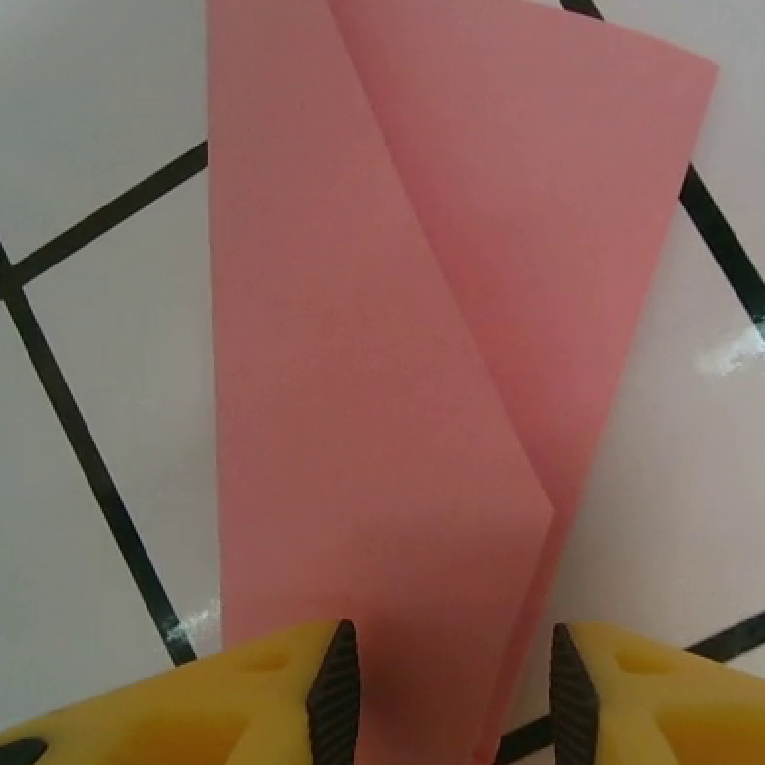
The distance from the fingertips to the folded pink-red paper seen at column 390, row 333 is 46 mm.
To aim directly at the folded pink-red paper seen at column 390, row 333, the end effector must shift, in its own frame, up.
